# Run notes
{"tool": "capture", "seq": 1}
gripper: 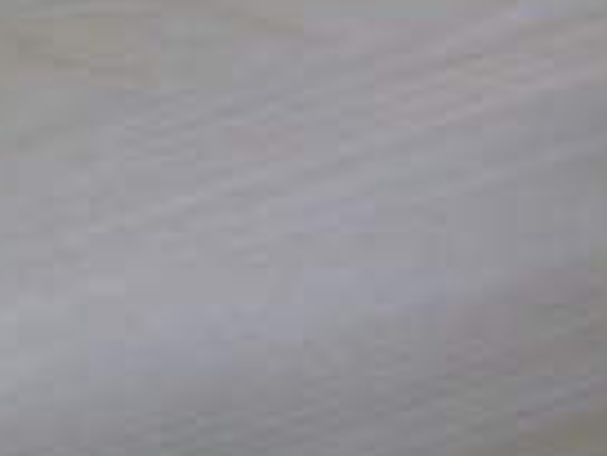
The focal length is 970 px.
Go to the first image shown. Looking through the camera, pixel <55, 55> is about 21.2 centimeters away.
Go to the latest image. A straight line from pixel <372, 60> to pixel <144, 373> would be 8.9 centimeters long.
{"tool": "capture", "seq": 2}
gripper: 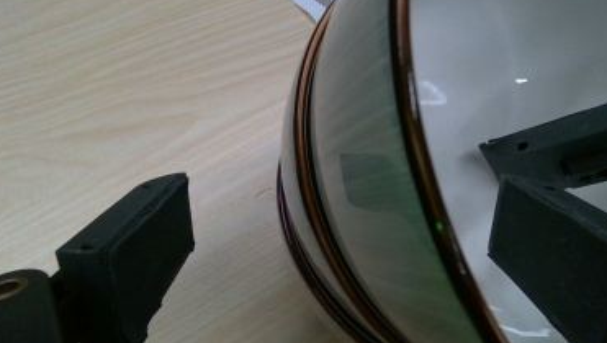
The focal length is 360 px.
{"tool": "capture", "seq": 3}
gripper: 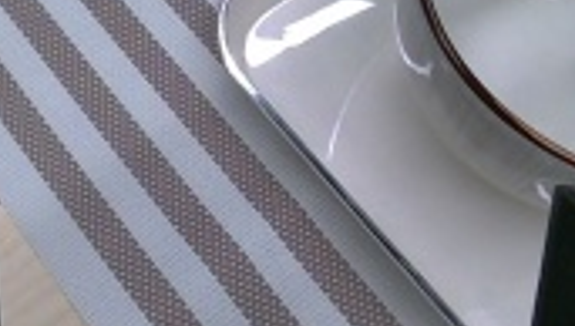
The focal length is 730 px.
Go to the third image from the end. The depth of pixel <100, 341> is 17.9 centimeters.
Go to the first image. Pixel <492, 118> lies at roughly 21.4 centimeters from the camera.
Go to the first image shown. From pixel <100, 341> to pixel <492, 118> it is 9.8 centimeters.
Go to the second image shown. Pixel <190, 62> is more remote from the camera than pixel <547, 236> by 14.9 centimeters.
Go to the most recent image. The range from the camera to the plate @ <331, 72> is 24.0 centimeters.
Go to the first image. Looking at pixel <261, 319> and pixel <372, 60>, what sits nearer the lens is pixel <261, 319>.
